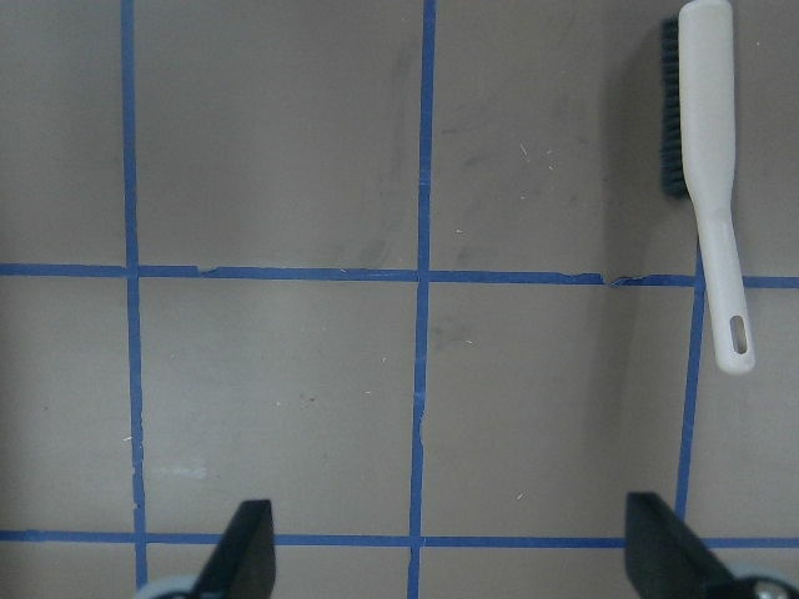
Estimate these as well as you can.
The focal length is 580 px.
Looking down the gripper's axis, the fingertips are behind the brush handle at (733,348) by 25 cm.
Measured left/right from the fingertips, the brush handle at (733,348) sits 22 cm right.
